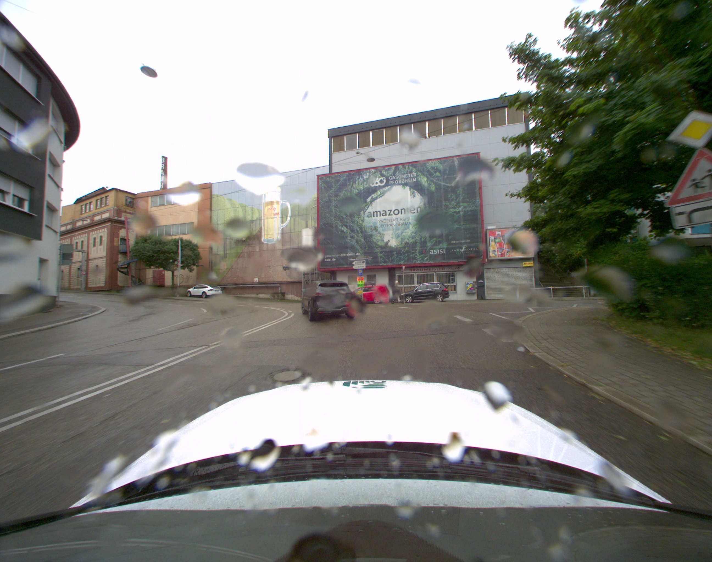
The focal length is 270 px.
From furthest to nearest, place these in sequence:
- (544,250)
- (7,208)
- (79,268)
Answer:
1. (79,268)
2. (544,250)
3. (7,208)

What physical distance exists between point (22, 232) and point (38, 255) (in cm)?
237

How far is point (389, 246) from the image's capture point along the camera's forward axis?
25.6 m

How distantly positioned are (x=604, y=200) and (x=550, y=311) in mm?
5930

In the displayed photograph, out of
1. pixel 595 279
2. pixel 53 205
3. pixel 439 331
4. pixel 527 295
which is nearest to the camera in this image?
pixel 439 331

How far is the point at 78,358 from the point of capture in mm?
5863

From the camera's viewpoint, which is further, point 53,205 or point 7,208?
point 53,205

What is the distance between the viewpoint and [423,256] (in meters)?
24.7

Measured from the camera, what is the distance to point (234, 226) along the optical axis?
3989cm

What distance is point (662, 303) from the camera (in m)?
6.22

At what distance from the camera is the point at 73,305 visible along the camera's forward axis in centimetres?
1930

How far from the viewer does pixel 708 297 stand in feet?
17.2

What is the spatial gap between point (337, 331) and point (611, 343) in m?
6.34

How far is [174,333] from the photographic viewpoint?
28.3ft

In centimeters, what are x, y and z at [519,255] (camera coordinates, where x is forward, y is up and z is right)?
(2340, 211, 1397)

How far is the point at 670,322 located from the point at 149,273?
5626 centimetres

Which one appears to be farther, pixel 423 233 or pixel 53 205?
pixel 423 233

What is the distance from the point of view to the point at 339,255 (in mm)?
26836

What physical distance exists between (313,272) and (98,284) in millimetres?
37206

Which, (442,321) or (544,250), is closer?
(442,321)

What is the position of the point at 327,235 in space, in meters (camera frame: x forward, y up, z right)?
(27.30, 4.49, -3.49)

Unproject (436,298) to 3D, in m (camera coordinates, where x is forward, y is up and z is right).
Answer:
(22.79, -1.58, 6.49)

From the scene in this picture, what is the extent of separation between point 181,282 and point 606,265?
162ft
